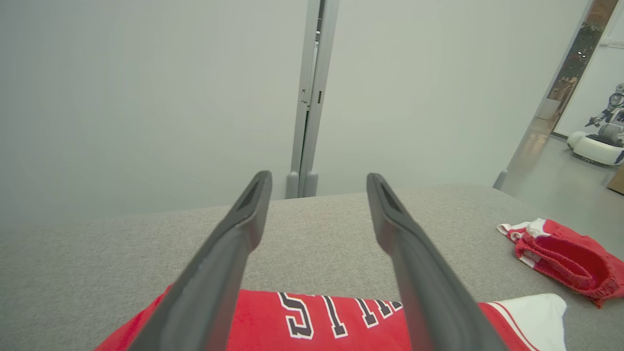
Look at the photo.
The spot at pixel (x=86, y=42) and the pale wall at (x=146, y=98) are 147 mm apart.
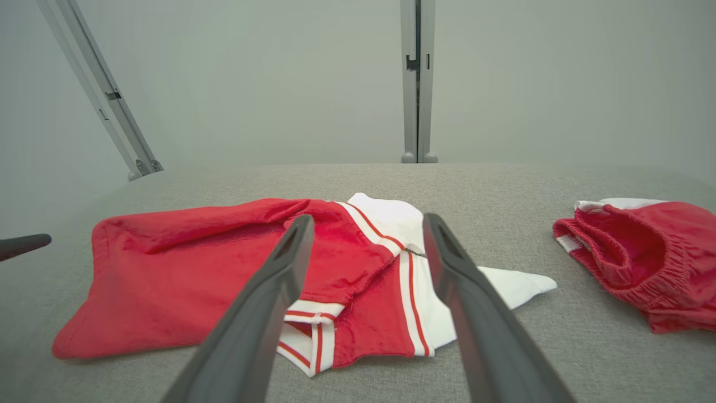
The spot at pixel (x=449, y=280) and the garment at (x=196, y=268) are 294 mm apart.
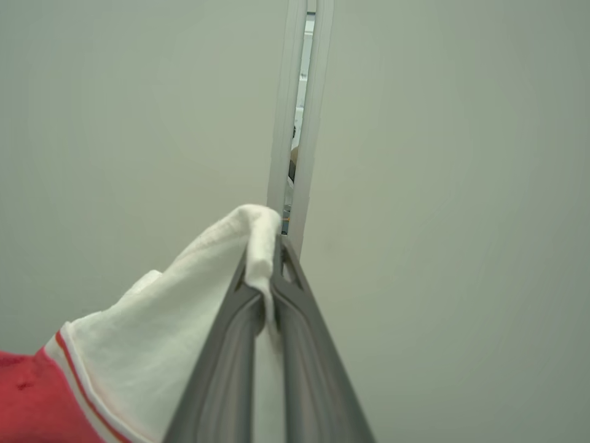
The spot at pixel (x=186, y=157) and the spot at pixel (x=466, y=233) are 575 mm apart.
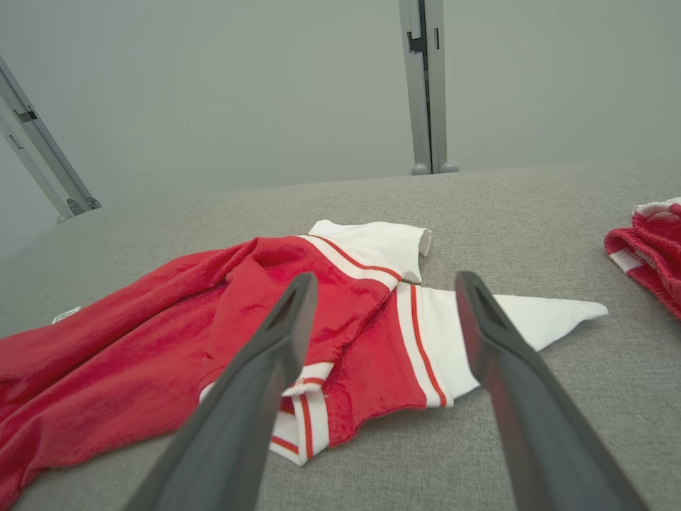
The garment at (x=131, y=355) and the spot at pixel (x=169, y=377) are 50 mm apart.
